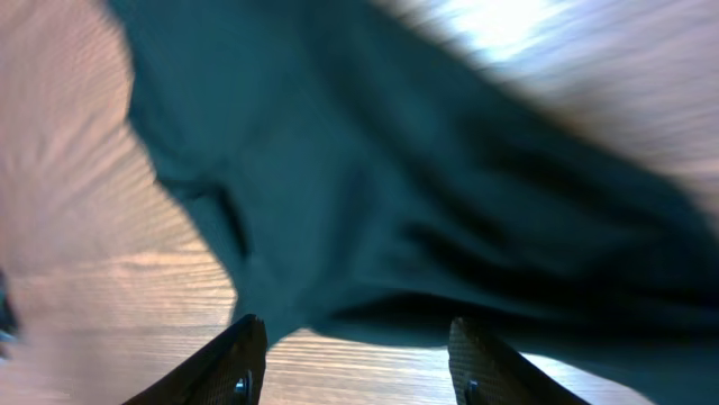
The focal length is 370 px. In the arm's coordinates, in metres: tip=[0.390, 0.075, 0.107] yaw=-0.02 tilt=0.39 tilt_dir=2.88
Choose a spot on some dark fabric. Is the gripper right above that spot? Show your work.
Dark fabric: pixel (400, 207)
Going straight down, the gripper lands at: (434, 205)
Offset right in the image ≈ -0.018 m
Offset up in the image ≈ -0.003 m
Image right, in the arm's axes = (cos(yaw), sin(yaw)) = (cos(-0.02), sin(-0.02)) = (1.000, -0.020)
Image up, in the arm's axes = (-sin(yaw), cos(yaw)) = (0.020, 1.000)
Move = offset right × image right + offset up × image up = -0.018 × (1.000, -0.020) + (-0.003) × (0.020, 1.000) = (-0.018, -0.003) m
New position = tip + move = (0.390, 0.075) + (-0.018, -0.003) = (0.372, 0.072) m
Distance to move = √((-0.018)² + (-0.003)²) = 0.018 m
Lined up (within 0.02 m)? 0.018 < 0.02, so yes
